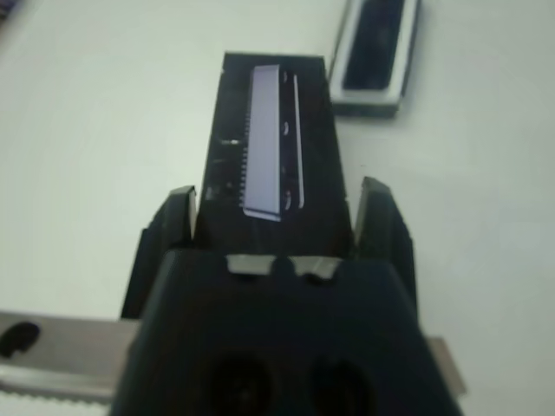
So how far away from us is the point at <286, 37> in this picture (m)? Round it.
0.21m
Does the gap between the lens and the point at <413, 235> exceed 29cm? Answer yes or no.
no
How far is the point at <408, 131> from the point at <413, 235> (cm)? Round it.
7cm
